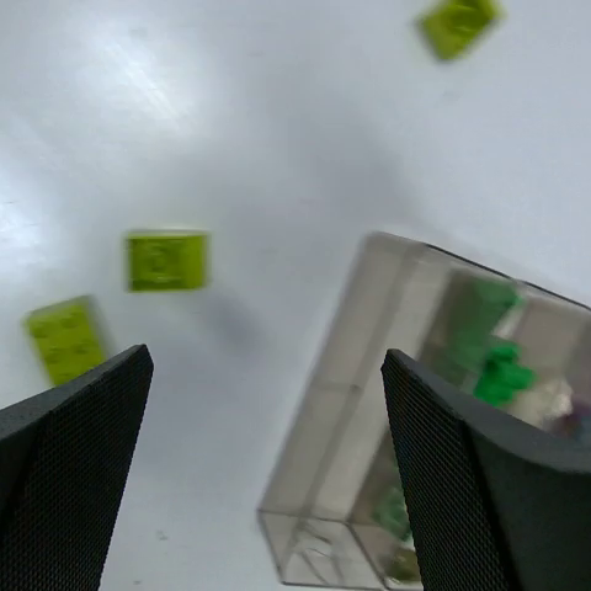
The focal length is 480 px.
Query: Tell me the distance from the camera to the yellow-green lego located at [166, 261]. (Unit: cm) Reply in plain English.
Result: Somewhere near 26.9 centimeters.
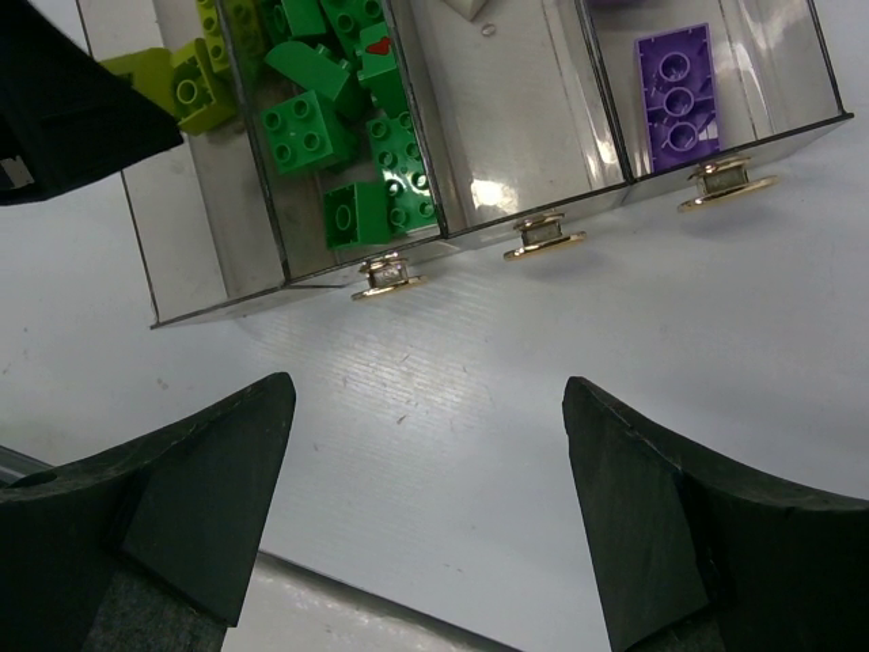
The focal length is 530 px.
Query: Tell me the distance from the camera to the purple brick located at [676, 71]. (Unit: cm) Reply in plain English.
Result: Somewhere near 24.5 centimeters.
